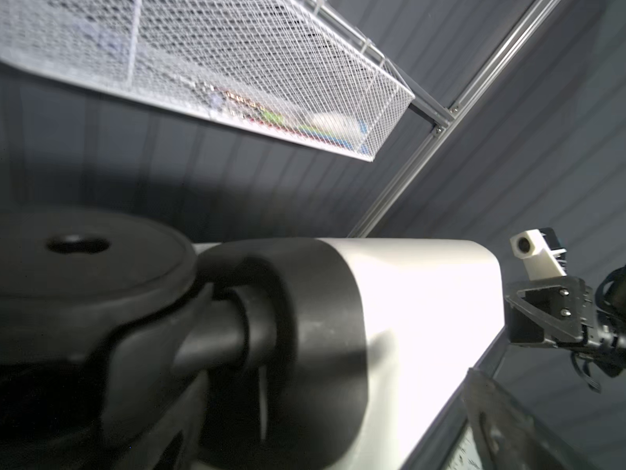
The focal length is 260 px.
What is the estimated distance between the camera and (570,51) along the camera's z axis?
19.69 inches

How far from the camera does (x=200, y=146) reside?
1.310 feet

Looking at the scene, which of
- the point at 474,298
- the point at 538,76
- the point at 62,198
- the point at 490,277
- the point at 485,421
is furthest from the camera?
the point at 538,76

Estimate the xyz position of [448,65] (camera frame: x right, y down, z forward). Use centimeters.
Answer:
(28.8, -33.4, 53.4)

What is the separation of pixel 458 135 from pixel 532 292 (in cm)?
51.9

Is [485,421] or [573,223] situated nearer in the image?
[485,421]

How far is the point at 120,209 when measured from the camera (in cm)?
40.9

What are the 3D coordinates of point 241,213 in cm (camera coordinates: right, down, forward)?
(-14.2, -4.1, 55.4)

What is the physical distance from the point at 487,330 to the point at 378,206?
26.87 inches

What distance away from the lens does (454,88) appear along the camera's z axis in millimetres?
604

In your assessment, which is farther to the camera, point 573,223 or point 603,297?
point 573,223

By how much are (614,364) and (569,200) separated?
0.37 meters

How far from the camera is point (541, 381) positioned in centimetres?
58.5

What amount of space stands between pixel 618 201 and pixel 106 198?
89.2 centimetres

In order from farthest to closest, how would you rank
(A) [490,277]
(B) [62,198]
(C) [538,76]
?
(C) [538,76], (B) [62,198], (A) [490,277]

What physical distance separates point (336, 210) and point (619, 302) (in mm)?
572

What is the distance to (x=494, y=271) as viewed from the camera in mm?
229

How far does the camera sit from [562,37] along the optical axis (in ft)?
1.66

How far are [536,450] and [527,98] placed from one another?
29.42 inches

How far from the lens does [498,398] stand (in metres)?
0.07

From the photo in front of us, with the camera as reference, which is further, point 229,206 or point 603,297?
point 229,206

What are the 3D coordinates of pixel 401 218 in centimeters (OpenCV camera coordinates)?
(28.6, -4.8, 81.6)

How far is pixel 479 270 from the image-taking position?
207 mm
